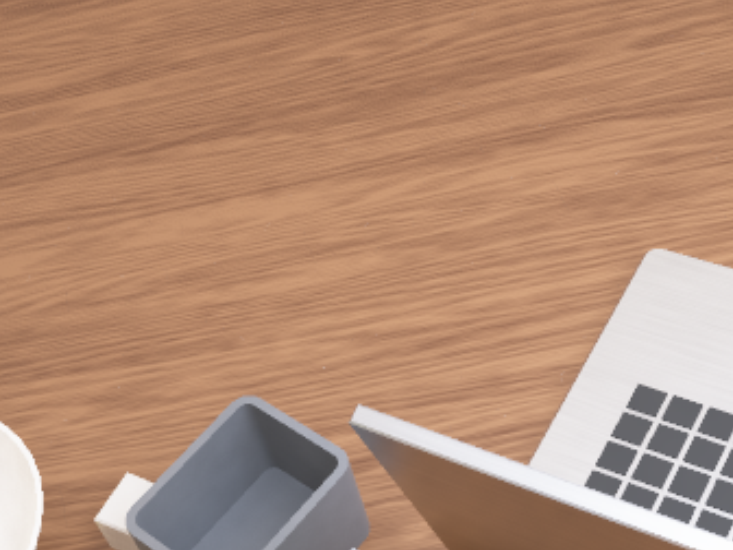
(1) Calculate the distance from the spot at x=502, y=341 to the spot at x=262, y=444. Give it in cm.
Solution: 14.7
(2) Estimate depth: the spot at x=502, y=341. Give it in cm.
Solution: 79.3
(3) What depth does the camera see the spot at x=262, y=444 at? Give it in cm.
Solution: 74.4
(4) How far is the spot at x=88, y=184 to the spot at x=260, y=210? Give it in cm.
Solution: 12.3
(5) Please report the distance between the lens and the spot at x=485, y=297. Give it in cm.
Solution: 81.5
(6) Give me the range from the camera to the spot at x=712, y=446. Give it in cm.
Solution: 71.3
